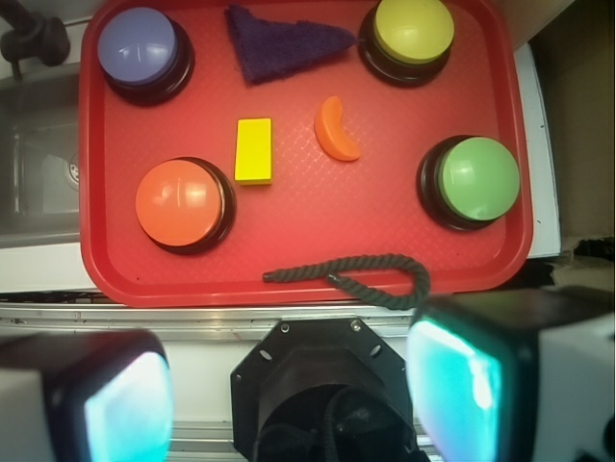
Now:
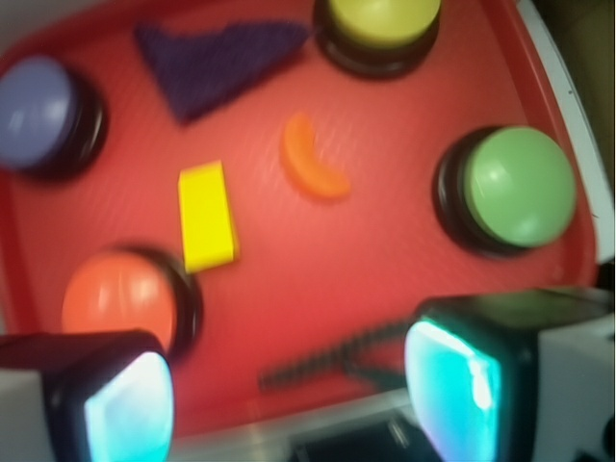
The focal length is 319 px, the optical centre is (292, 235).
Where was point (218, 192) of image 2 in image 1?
[265, 137]
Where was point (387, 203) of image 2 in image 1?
[383, 174]
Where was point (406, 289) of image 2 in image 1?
[384, 238]
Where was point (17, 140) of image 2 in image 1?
[127, 65]
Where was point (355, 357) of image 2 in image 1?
[337, 277]
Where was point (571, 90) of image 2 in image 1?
[543, 125]
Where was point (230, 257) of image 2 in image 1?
[267, 182]
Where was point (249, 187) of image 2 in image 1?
[287, 140]
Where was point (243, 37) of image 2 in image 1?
[307, 32]
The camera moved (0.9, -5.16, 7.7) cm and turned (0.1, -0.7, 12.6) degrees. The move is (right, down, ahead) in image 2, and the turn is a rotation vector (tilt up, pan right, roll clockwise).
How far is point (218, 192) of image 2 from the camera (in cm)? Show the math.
Same point in image 1: (265, 137)
Lens distortion: small
Corrected for the turn = (265, 137) rotated by (-0.1, 0.7, -12.6) degrees = (248, 146)
Shift in y = 146 - 192 = -46 px
Pixels from centre = 146 - 235 = -89 px
Depth = (focal length * move down - pixels from centre * move ahead) / shift = (319 * (-5.16) - (-89) * 7.7) / (-46) = (-1646.04 - (-685.3)) / (-46) = -960.74 / (-46) = 20.9 cm
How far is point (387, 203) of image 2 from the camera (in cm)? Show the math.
Same point in image 1: (383, 174)
Lens distortion: small
Corrected for the turn = (383, 174) rotated by (-0.1, 0.7, -12.6) degrees = (372, 156)
Shift in y = 156 - 203 = -47 px
Pixels from centre = 156 - 235 = -79 px
Depth = (focal length * move down - pixels from centre * move ahead) / shift = (319 * (-5.16) - (-79) * 7.7) / (-47) = (-1646.04 - (-608.3)) / (-47) = -1037.74 / (-47) = 22.1 cm
